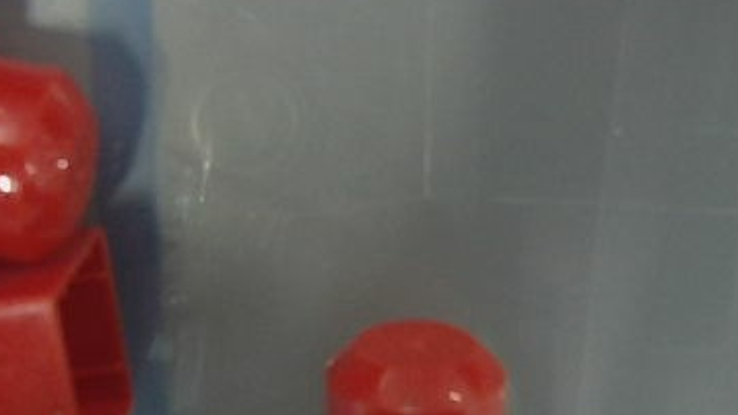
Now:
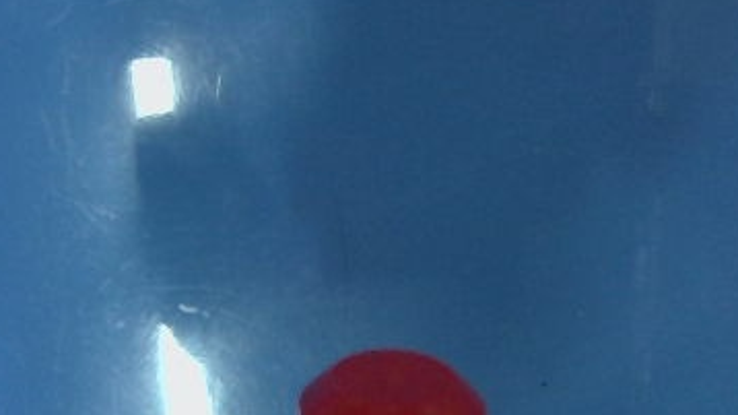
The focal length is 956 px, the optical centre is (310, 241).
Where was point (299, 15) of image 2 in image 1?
out of view
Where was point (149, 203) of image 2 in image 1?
out of view
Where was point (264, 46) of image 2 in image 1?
out of view
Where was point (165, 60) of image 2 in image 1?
out of view
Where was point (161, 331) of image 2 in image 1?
out of view
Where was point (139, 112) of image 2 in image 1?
out of view
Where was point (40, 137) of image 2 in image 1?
out of view
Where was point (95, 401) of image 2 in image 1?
out of view
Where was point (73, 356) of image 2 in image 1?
out of view
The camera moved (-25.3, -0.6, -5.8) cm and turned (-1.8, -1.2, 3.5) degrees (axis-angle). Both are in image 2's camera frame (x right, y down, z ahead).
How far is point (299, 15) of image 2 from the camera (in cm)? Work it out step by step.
Match in image 1: out of view, so can't triangulate
Depth ~ 19.3 cm
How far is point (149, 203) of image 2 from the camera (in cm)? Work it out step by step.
Match in image 1: out of view, so can't triangulate
Depth ~ 20.4 cm
